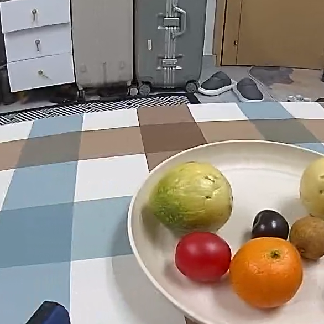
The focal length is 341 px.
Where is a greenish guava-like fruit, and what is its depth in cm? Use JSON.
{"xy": [191, 203], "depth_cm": 20.1}
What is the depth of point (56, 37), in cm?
134.8
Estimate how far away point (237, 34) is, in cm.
205.6
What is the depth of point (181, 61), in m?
1.577
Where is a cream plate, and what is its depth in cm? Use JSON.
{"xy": [276, 153], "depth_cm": 29.8}
